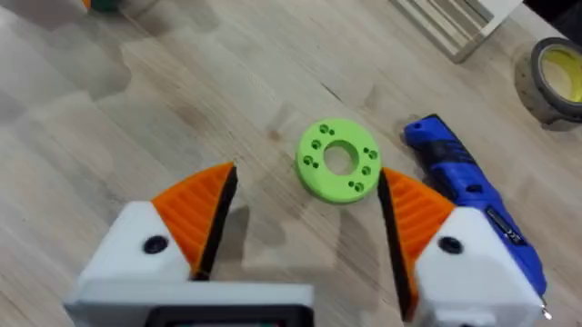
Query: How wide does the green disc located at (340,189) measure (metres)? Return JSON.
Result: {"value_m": 0.087}
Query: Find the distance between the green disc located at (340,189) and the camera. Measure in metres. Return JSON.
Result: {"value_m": 0.324}
